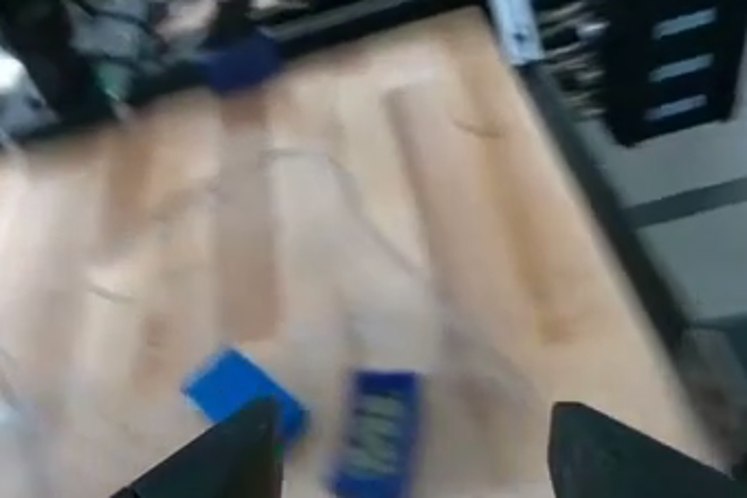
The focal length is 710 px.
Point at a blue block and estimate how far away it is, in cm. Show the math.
Position in the image: (376, 466)
Edge pixels: (348, 430), (415, 444)
Span in pixels = sqrt((415 - 348)^2 + (444 - 430)^2) = 68 px
Real span ≈ 3.2 cm
Distance from the camera = focal length * real span / span in pixels = 710 * 3.2 / 68 = 33.4 cm
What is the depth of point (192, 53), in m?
0.605
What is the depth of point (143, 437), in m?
0.384
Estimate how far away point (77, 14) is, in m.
0.592
